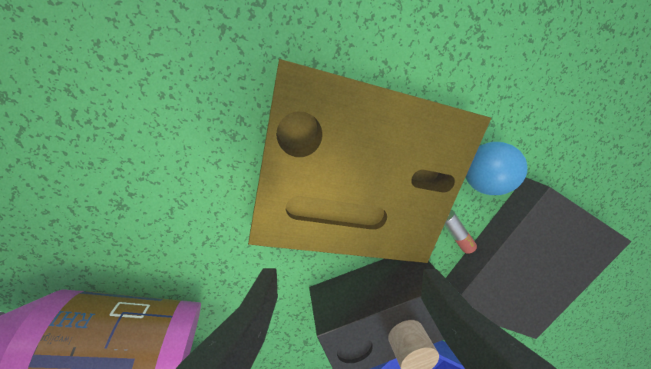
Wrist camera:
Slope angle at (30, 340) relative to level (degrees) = 53
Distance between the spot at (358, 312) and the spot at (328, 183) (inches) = 4.3
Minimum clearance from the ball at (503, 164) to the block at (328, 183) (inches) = 0.3
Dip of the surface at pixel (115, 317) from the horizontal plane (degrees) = 80
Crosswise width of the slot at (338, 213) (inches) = 0.7
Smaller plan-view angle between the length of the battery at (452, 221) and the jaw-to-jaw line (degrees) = 51
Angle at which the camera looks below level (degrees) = 66
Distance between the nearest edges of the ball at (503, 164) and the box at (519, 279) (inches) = 1.4
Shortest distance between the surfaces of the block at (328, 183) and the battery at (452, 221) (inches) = 0.6
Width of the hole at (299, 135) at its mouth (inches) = 1.1
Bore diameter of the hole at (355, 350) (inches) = 1.2
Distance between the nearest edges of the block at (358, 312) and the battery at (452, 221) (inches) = 1.2
